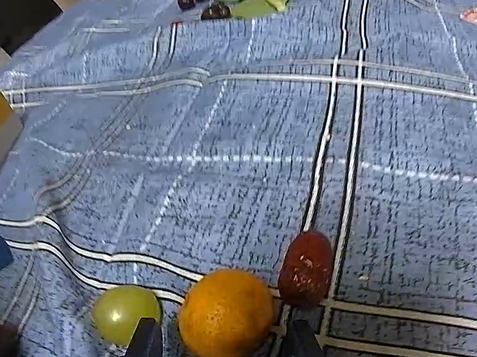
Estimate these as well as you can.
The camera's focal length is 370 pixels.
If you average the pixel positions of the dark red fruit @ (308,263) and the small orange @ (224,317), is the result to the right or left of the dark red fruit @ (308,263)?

left

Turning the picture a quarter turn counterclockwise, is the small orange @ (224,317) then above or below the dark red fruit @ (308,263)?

below

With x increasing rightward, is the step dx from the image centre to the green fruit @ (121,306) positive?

no

